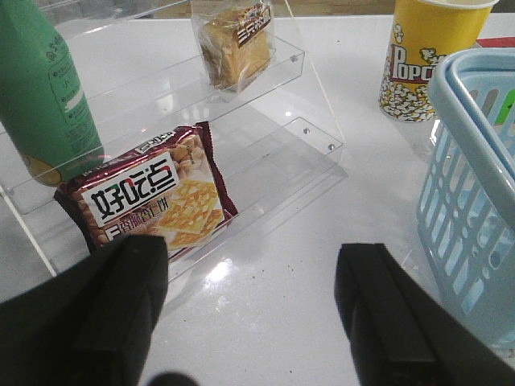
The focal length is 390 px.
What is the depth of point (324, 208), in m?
0.465
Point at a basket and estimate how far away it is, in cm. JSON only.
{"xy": [465, 211], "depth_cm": 32.3}
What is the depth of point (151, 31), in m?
0.776
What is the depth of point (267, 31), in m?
0.436
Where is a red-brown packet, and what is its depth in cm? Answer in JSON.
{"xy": [163, 189], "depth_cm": 35.5}
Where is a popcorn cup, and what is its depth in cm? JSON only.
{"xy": [431, 30], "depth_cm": 47.4}
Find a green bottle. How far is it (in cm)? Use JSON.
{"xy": [45, 116], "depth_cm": 30.0}
